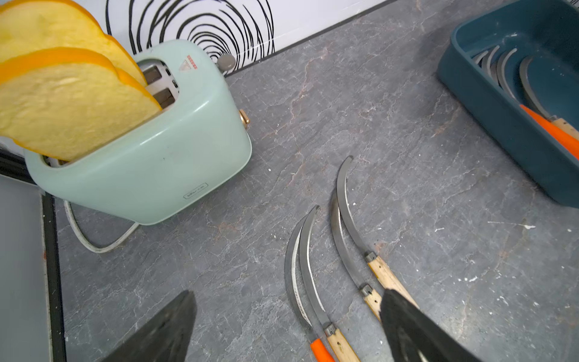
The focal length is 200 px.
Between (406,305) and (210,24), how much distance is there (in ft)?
1.646

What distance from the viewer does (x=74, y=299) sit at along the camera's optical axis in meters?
0.313

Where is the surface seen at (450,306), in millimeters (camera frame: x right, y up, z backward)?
(228, -163, -283)

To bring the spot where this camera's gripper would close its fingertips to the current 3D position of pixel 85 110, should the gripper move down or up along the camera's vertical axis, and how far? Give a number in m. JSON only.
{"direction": "up", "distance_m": 0.110}

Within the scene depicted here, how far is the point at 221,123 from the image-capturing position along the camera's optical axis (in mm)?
255

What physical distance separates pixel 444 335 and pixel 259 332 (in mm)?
281

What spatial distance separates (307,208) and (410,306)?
0.262m

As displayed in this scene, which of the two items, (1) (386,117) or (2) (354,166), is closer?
(2) (354,166)

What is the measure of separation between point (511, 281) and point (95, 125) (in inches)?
21.49

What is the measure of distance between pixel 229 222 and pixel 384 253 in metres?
0.250

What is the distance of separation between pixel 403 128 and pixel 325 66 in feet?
0.674

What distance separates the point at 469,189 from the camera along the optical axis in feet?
1.104

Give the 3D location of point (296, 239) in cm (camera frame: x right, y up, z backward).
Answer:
(1.4, -8.5, -32.5)

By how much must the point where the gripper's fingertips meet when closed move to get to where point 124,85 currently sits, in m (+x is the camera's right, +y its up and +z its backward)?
(-0.147, 0.132, -0.088)

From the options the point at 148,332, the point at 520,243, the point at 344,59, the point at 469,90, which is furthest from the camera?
the point at 344,59

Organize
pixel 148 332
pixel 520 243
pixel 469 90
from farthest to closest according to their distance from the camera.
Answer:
pixel 469 90
pixel 520 243
pixel 148 332

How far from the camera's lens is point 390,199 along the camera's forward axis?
1.109ft

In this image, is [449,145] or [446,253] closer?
[446,253]

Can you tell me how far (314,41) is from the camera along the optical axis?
47.1 centimetres

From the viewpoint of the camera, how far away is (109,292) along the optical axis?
31.4 centimetres

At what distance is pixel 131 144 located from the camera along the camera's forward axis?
0.686 feet

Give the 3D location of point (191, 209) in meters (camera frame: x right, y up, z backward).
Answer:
(-0.166, -0.045, -0.351)

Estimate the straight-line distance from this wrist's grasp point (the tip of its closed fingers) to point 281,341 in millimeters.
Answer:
241

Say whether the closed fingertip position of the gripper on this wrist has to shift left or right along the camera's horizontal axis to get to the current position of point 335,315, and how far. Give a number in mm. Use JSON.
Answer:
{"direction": "right", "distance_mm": 68}

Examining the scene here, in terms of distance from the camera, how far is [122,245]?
337mm

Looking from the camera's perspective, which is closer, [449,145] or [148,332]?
[148,332]

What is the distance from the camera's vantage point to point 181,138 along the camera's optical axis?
230mm
